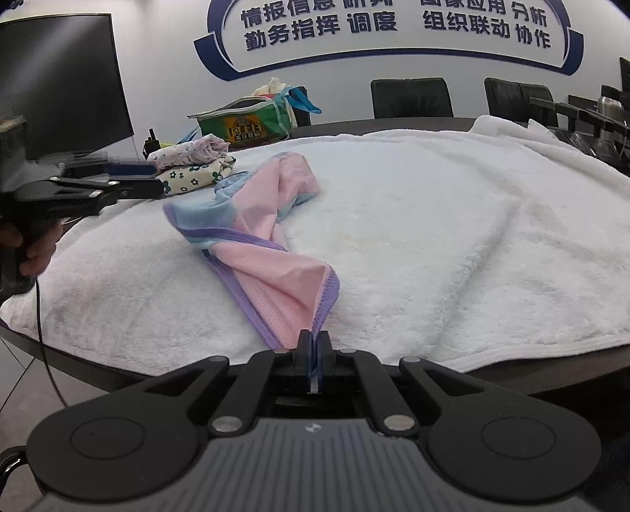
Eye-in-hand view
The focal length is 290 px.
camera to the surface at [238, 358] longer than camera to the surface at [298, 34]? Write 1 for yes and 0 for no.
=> 0
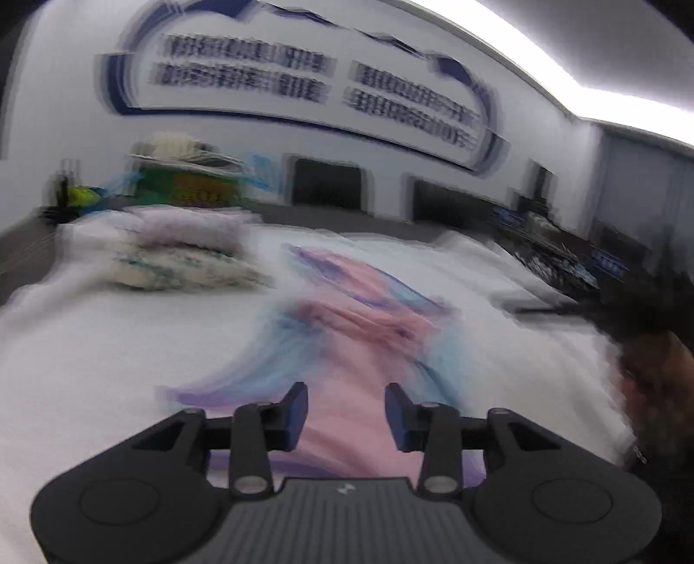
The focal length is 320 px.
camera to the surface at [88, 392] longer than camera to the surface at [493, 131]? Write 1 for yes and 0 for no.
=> 0
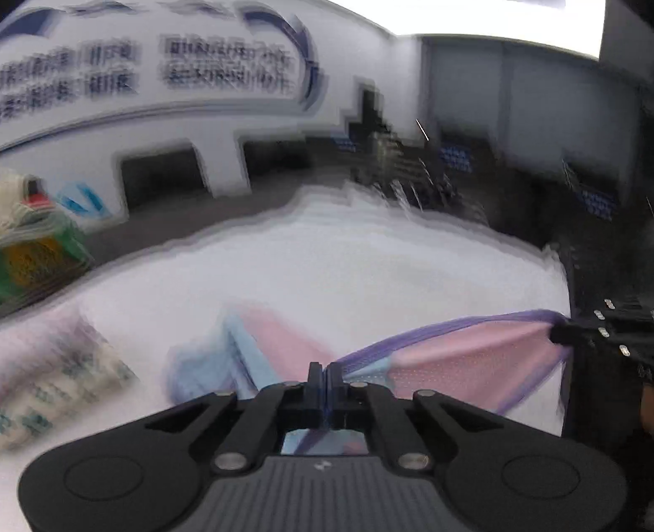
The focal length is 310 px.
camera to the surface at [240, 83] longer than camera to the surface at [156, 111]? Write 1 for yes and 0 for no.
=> 1
